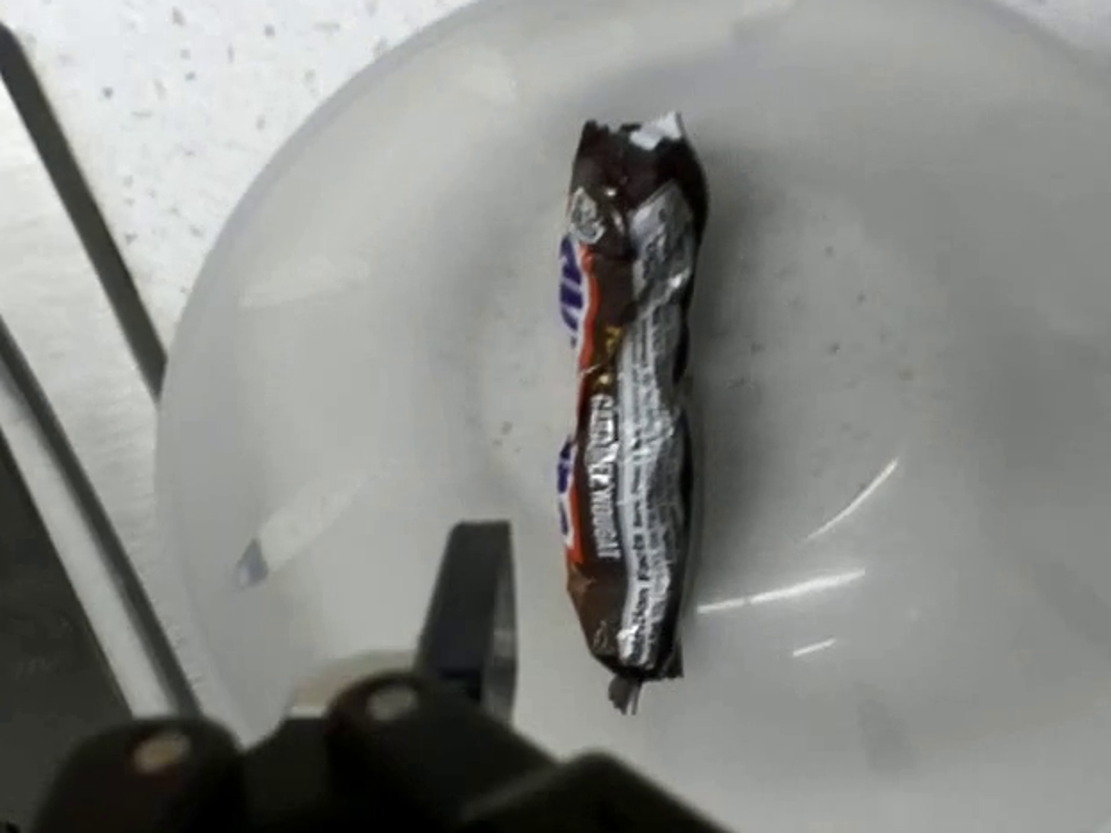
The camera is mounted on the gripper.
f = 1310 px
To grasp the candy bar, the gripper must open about 2.6 cm.
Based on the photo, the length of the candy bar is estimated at 13.5 cm.
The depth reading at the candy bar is 28.9 cm.
